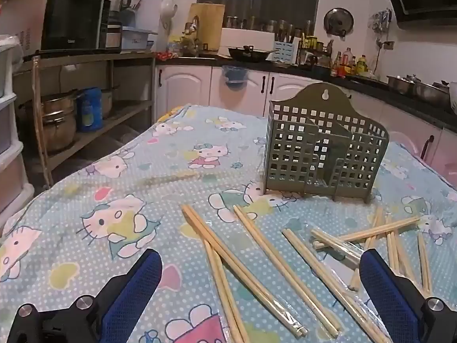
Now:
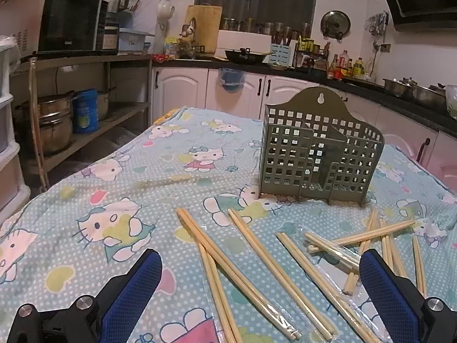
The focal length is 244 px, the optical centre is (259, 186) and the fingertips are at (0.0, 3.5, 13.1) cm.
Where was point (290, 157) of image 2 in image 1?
[295, 153]
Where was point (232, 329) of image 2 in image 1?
[238, 325]
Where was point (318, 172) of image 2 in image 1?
[322, 168]
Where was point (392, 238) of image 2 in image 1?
[397, 235]
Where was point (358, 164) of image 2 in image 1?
[363, 160]
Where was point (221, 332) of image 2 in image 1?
[226, 328]
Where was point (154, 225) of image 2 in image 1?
[159, 222]
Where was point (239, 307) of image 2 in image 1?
[245, 303]
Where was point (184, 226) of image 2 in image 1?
[189, 223]
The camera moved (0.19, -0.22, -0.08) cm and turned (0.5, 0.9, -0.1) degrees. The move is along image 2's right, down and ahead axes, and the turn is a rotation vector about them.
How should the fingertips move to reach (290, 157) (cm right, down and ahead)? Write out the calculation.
Same point in image 1: (295, 153)
Lens distortion: small
With the camera's turn undone = (295, 153) rotated by (-0.5, -0.9, 0.1) degrees = (291, 155)
Shift in y = 155 - 157 = -2 px, too small to triangulate
Depth by eye ≈ 32.7 cm
Right of the camera ≈ 4.3 cm
Down from the camera ≈ -4.0 cm
From the fingertips = (right, down, depth) - fingertips = (4.3, -4.0, 32.7) - (0.0, 3.5, 13.1) = (4.3, -7.5, 19.6) cm
If I closed now, would that point be between the fingertips? no
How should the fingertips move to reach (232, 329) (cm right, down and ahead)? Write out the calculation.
Same point in image 1: (238, 325)
Lens distortion: too large to triangulate
Depth by eye ≈ 16.1 cm
Right of the camera ≈ -2.0 cm
Down from the camera ≈ 10.8 cm
From the fingertips = (right, down, depth) - fingertips = (-2.0, 10.8, 16.1) - (0.0, 3.5, 13.1) = (-2.0, 7.3, 3.0) cm
If I closed now, would that point be between the fingertips? no
